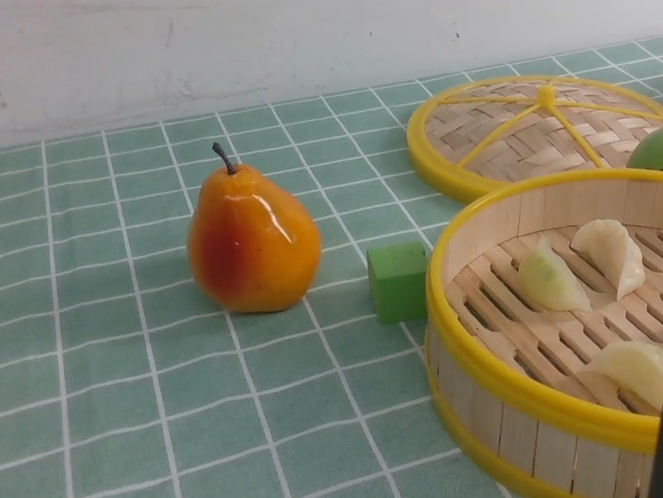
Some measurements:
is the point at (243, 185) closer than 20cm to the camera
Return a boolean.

false

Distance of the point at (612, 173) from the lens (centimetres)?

50.2

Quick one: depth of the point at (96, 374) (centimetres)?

47.8

